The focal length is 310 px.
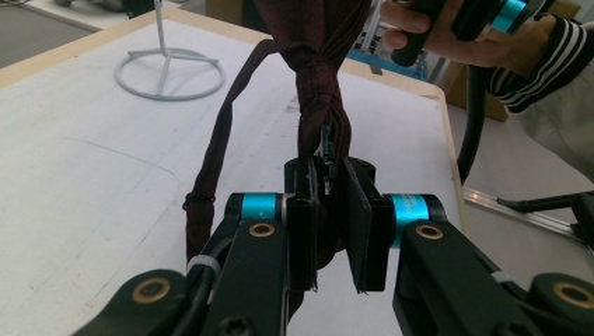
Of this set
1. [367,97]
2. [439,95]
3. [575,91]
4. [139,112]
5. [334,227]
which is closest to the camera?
[334,227]

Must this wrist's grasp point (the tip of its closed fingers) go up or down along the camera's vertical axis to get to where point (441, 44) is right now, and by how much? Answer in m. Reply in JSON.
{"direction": "up", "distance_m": 0.119}

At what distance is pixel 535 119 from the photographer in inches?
12.30

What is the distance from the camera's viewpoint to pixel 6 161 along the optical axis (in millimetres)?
262

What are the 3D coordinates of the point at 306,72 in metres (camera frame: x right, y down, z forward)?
(0.003, -0.031, 0.097)

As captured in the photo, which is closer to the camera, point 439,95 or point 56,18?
point 439,95

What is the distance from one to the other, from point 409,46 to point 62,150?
0.33 m

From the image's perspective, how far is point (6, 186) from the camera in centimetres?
24.5

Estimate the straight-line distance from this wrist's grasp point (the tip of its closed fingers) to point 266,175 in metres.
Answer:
0.20

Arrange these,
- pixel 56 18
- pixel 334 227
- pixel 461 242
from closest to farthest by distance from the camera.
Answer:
pixel 461 242 → pixel 334 227 → pixel 56 18

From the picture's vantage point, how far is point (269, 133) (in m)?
0.36

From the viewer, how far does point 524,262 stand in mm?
1126

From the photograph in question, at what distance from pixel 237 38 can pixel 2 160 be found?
38.3 cm

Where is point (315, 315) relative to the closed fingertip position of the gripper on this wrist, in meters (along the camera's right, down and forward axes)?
(0.004, 0.098, 0.103)

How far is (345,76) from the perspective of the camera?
0.51 metres

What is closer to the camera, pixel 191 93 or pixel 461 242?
pixel 461 242

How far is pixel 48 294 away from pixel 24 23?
2196mm

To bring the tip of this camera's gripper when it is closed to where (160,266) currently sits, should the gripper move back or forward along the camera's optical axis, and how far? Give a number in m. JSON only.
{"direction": "forward", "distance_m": 0.107}

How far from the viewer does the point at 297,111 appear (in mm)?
401

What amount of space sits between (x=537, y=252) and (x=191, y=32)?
140.9 cm

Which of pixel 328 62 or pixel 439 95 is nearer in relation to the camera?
pixel 328 62

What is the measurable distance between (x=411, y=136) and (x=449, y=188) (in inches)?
3.68

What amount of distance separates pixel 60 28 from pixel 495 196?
8.051 ft

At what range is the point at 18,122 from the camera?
297mm

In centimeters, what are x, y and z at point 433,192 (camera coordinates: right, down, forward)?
(15.3, 2.7, 33.9)

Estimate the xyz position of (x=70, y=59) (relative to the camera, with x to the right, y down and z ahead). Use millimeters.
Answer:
(-292, -140, 389)

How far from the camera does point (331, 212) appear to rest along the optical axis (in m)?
0.10
